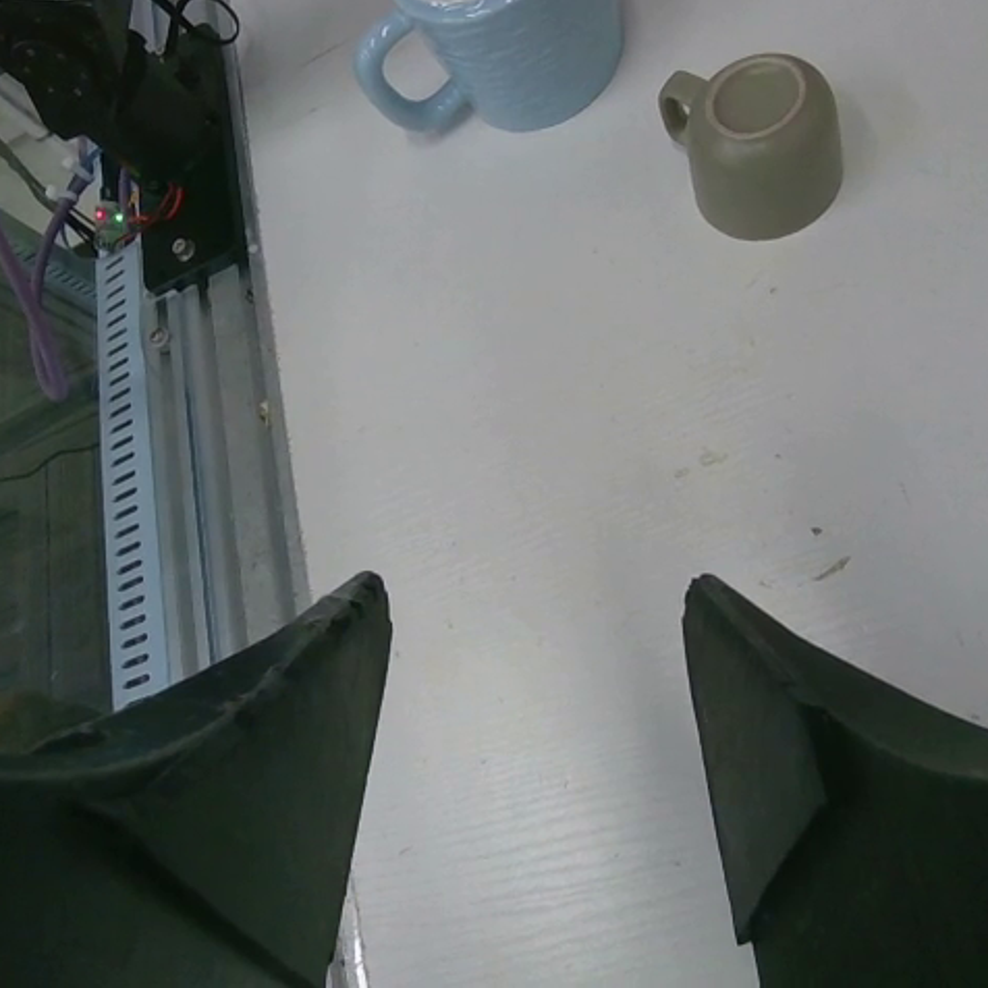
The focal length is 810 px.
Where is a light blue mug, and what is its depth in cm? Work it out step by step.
Pixel: (526, 55)
Edges: (355, 62), (617, 62)
Span in pixels = 617 − 355 = 262 px
Physical span ≈ 13.1 cm
Distance = focal length × physical span ÷ span in pixels = 810 × 13.1 ÷ 262 = 40.5 cm
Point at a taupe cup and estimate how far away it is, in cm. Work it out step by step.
Pixel: (756, 127)
Edges: (739, 63), (776, 238)
Span in pixels = √((776 − 739)² + (238 − 63)²) = 179 px
Physical span ≈ 7.3 cm
Distance = focal length × physical span ÷ span in pixels = 810 × 7.3 ÷ 179 = 33.0 cm
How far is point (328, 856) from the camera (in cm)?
10.6
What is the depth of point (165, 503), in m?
0.445
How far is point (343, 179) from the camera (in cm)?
46.5
